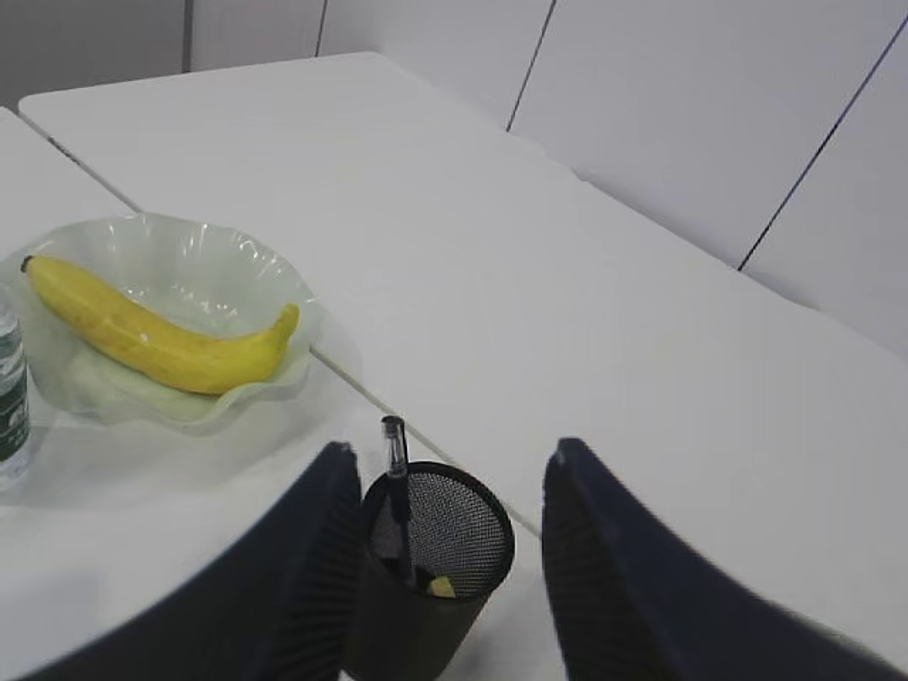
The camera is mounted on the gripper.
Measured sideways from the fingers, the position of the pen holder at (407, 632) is 1.9 centimeters left.
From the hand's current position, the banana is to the left.
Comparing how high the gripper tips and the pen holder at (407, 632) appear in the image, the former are higher.
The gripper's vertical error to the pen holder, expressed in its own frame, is 21.8 centimeters down.
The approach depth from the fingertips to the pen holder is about 15.5 centimeters.
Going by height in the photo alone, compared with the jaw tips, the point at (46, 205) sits higher.
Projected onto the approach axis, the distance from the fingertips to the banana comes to 33.9 centimeters.
